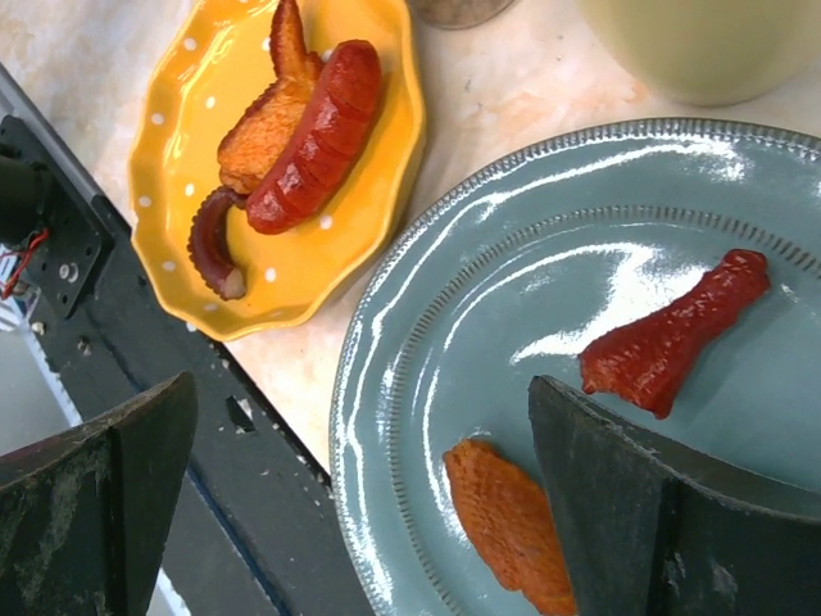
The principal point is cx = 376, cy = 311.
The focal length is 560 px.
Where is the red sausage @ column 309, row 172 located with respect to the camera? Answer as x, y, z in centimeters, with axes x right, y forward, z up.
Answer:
[-2.9, 24.1, 6.1]
